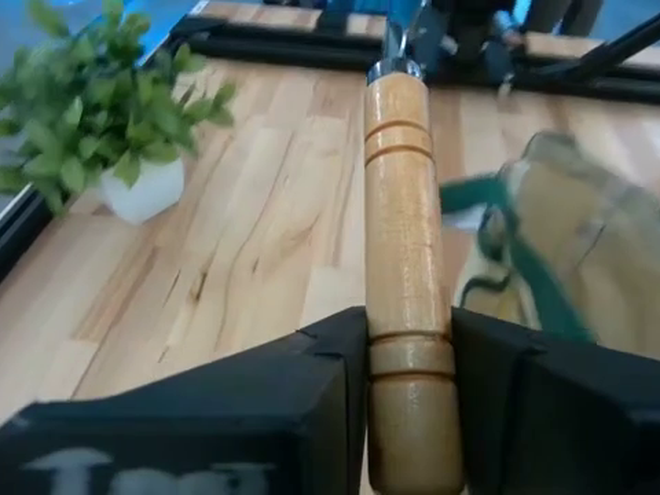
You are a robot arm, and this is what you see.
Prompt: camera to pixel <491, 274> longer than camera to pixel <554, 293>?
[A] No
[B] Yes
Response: B

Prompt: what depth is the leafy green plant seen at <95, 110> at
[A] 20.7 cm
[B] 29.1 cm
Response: B

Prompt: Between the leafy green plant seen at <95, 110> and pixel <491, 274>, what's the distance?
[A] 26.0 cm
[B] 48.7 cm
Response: A

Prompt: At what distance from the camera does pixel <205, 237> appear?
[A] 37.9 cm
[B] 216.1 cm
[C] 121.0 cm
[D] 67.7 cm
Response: A

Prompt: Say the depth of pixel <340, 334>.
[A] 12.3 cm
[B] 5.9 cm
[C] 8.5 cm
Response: C

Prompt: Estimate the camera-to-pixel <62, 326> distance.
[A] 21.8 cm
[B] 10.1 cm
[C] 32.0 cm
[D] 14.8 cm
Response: C

